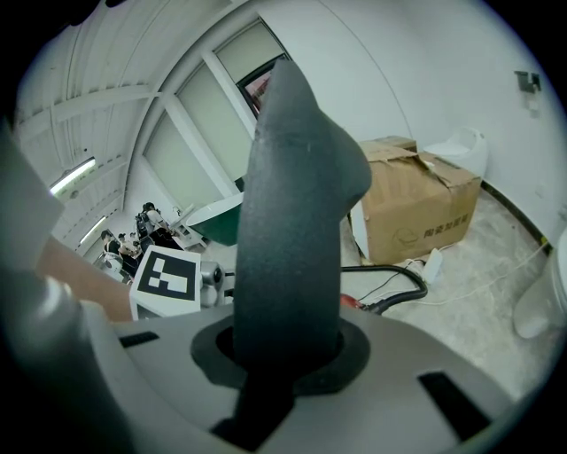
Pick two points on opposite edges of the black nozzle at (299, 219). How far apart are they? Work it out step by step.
Actual size ≈ 4.1 cm
Opposite edges: (241, 207), (338, 228)
Size in the image = √((338 − 241)² + (228 − 207)²) = 99 px
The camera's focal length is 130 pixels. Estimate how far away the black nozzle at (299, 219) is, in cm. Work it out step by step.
Depth = focal length × actual size / size in the image = 130 × 4.1 / 99 = 5.4 cm
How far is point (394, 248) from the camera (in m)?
0.63
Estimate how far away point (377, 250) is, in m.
0.68
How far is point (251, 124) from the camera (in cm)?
131.7
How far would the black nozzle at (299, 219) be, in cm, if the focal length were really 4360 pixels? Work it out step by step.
Depth = focal length × actual size / size in the image = 4360 × 4.1 / 99 = 180.6 cm
